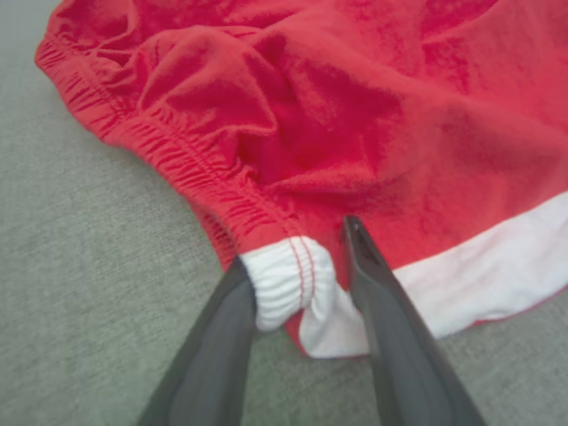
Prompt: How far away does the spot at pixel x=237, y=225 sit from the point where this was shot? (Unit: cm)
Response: 9.4

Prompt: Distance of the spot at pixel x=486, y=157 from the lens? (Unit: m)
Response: 0.097

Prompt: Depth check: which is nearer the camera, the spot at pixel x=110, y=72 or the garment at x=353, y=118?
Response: garment at x=353, y=118

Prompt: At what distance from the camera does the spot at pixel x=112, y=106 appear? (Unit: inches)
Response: 5.3

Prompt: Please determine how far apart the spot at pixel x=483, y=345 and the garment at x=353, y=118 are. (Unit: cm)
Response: 8.9

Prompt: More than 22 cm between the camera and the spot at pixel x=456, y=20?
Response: No

